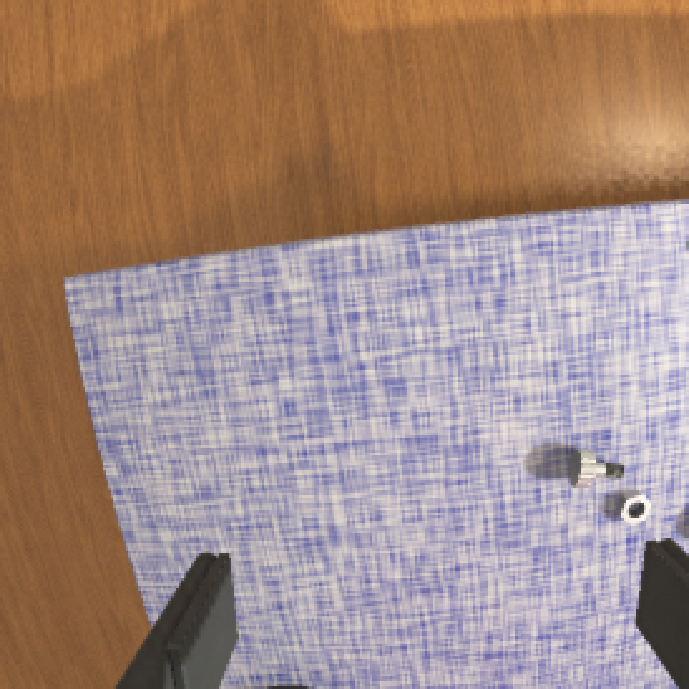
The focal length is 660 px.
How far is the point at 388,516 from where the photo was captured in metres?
0.409

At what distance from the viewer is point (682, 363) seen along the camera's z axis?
0.377 m

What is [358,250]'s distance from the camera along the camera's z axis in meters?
0.373

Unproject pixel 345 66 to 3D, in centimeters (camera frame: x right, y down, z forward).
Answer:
(-0.1, -43.7, 98.3)

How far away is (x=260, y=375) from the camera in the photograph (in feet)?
1.289

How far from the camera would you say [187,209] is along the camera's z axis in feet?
3.432

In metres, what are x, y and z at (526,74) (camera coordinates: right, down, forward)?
(0.289, -0.431, 0.968)

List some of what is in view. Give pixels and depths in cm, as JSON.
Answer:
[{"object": "bolt", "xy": [587, 468], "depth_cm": 37.2}, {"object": "nut", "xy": [632, 514], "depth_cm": 39.7}]

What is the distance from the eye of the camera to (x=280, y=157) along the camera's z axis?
1.020m

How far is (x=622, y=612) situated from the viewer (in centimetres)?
41.9

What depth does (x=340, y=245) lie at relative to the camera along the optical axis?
37.3 cm
